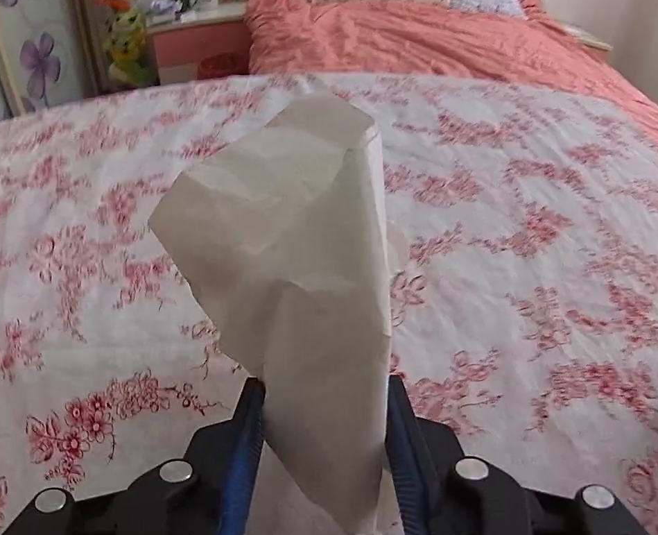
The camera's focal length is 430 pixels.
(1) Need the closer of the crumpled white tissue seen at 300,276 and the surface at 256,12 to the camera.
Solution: the crumpled white tissue seen at 300,276
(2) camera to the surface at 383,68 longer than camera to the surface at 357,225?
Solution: yes
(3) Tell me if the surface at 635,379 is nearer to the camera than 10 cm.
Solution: no
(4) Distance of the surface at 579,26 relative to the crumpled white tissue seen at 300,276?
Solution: 249.5 cm
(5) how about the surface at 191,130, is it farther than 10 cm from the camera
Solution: yes
